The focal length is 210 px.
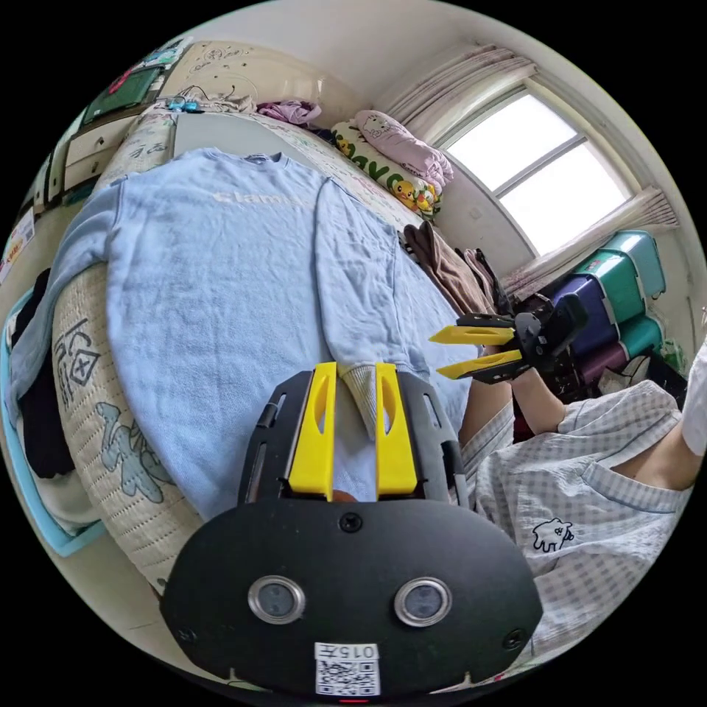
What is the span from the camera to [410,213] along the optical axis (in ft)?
3.610

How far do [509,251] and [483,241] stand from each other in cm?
24.1

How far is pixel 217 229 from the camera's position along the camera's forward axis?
0.611ft

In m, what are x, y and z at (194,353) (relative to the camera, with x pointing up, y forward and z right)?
(0.005, 0.129, -0.125)

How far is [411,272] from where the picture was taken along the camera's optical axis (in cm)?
45.7

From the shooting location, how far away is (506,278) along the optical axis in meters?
1.361

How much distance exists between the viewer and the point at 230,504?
3.91 inches

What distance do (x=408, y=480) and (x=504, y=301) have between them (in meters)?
1.291

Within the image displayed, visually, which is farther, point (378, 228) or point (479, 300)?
point (479, 300)

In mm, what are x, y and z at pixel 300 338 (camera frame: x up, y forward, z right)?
(20, 196, -55)

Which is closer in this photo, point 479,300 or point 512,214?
point 479,300

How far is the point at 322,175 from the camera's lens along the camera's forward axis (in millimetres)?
454

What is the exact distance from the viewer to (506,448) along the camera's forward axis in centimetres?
44.5

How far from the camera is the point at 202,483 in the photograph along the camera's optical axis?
0.308 feet

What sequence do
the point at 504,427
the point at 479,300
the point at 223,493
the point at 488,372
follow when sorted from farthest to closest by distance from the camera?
the point at 479,300
the point at 504,427
the point at 488,372
the point at 223,493

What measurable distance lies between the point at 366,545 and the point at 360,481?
0.136 m

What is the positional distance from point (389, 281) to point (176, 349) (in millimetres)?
330

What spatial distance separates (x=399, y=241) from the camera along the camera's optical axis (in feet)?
1.807

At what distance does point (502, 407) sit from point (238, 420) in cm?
67.9

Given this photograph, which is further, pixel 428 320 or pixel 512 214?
pixel 512 214

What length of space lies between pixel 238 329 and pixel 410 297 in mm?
325

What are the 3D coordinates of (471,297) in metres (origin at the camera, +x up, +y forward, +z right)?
(0.203, 0.605, 0.381)

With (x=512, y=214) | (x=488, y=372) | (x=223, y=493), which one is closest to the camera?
(x=223, y=493)
